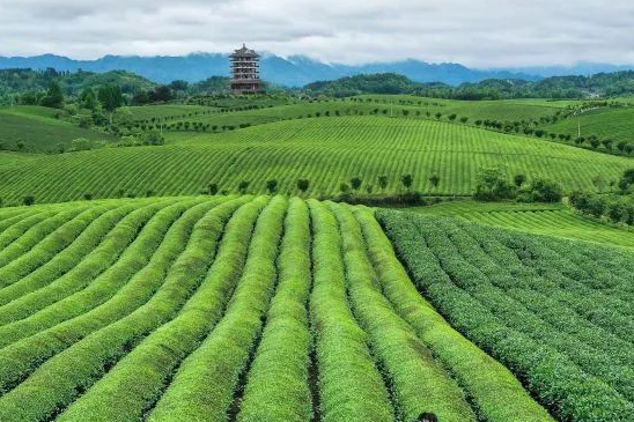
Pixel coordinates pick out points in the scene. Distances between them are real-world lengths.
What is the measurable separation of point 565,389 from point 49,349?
81.0 feet

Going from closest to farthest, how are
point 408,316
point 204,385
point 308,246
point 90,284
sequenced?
1. point 204,385
2. point 408,316
3. point 90,284
4. point 308,246

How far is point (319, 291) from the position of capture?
145 ft

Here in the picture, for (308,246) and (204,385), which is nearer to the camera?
(204,385)

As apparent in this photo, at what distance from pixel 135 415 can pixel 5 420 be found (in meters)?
4.81

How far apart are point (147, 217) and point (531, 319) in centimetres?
4506

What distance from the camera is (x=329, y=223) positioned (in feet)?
223

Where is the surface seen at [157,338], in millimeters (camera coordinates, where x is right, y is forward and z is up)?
(-8443, 32772, -6760)

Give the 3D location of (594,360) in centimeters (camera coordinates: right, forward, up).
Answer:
(1332, 3059, -725)

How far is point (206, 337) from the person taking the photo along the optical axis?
116 ft

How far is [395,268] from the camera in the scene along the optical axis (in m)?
52.1

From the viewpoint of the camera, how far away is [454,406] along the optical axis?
24692 mm

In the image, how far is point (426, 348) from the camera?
3217 cm

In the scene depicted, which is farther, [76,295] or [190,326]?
[76,295]

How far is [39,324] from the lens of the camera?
3623cm

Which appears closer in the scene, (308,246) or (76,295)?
(76,295)

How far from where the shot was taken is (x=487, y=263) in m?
53.1

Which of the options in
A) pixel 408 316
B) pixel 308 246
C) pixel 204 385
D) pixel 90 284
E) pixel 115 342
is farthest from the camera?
pixel 308 246

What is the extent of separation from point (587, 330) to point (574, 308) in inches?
217

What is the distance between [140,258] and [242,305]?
19.0 metres

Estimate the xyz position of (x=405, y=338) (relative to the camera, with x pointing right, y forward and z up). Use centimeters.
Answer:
(459, 3280, -668)

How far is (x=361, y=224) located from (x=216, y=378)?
42.9 meters

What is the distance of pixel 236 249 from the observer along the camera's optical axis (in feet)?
189
